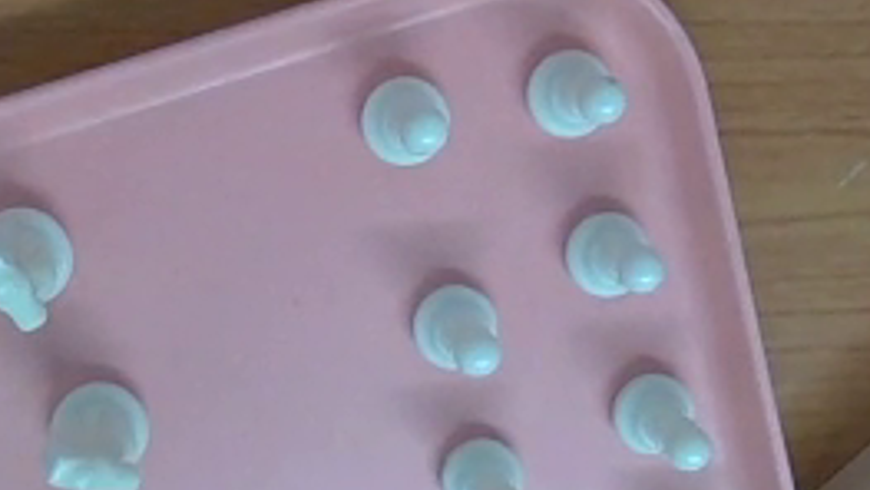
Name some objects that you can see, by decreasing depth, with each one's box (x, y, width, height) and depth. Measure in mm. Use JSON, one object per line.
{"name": "white chess piece", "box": [612, 374, 103, 99], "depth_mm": 247}
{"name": "white chess piece", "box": [566, 212, 102, 86], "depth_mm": 238}
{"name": "white chess piece", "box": [413, 285, 90, 92], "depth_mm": 233}
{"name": "white chess piece", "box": [526, 50, 103, 89], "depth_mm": 232}
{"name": "white chess piece", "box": [361, 76, 89, 90], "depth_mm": 228}

